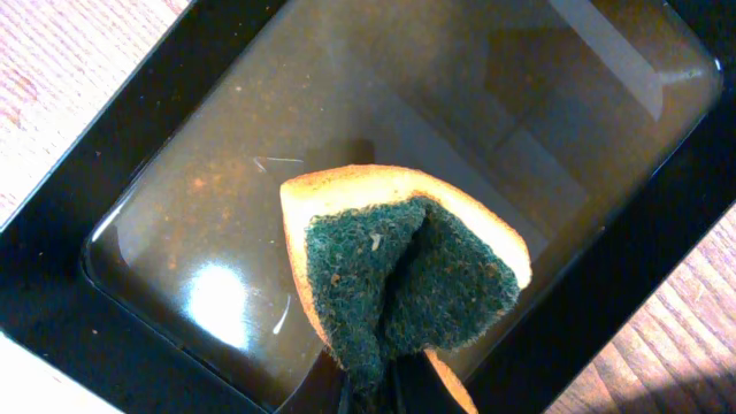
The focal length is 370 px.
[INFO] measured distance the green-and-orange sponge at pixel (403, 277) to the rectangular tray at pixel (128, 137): 114 mm
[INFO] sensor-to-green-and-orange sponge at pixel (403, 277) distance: 78 mm
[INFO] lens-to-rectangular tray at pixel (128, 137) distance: 131 mm
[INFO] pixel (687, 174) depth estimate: 160 mm
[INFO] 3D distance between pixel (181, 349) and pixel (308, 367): 57 mm
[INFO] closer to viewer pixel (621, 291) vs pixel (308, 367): pixel (621, 291)
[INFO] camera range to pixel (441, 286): 75 mm
